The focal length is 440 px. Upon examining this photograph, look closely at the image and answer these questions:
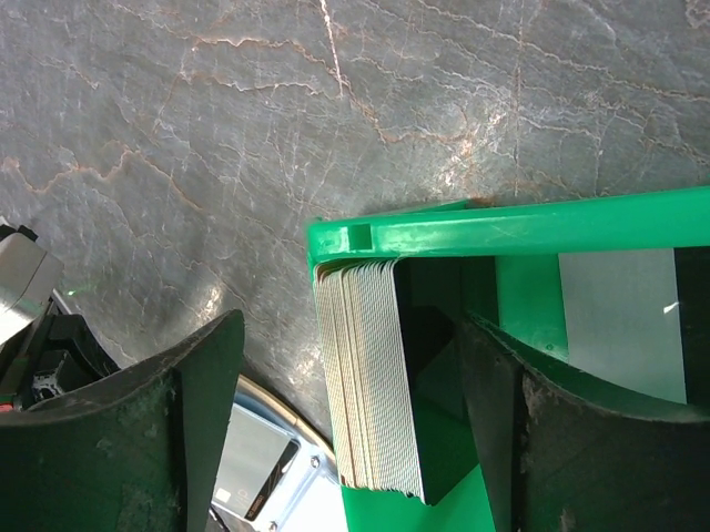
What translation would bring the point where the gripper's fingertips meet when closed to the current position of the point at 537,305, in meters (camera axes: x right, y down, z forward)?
(0.074, -0.003, 0.020)

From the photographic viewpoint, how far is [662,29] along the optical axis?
0.135 meters

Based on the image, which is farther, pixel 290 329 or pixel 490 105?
pixel 290 329

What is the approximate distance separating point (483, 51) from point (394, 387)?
12.8cm

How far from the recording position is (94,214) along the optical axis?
324 millimetres

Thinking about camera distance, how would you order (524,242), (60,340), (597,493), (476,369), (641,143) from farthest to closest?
(60,340)
(641,143)
(476,369)
(524,242)
(597,493)

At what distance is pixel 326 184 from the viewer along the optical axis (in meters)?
0.212

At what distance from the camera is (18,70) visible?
1.115ft

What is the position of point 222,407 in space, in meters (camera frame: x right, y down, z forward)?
(-0.037, 0.040, 0.124)

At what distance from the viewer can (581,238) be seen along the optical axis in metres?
0.090

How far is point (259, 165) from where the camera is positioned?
23.2cm

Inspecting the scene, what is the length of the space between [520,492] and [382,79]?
0.530 ft

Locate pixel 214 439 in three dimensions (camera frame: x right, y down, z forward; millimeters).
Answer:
(-38, 47, 117)

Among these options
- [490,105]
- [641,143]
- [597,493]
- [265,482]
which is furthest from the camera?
[265,482]

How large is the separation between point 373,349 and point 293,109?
5.18 inches

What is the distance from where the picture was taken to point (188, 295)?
28.5 cm

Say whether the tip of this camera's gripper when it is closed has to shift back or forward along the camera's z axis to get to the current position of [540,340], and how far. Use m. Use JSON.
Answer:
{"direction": "forward", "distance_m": 0.021}

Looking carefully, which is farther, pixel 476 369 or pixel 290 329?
pixel 290 329

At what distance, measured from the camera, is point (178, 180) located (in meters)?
0.267

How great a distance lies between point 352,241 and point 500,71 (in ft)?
0.320

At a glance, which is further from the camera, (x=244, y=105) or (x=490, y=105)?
(x=244, y=105)

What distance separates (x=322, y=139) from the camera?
208 mm

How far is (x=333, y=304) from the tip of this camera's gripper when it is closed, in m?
0.007

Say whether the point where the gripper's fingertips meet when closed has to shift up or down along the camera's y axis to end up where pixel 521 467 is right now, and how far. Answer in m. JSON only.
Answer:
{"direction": "down", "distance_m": 0.025}

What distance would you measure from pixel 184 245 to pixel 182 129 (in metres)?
0.071

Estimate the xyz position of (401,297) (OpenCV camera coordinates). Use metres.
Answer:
(0.015, 0.009, 0.136)

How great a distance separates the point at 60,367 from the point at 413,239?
0.190 m
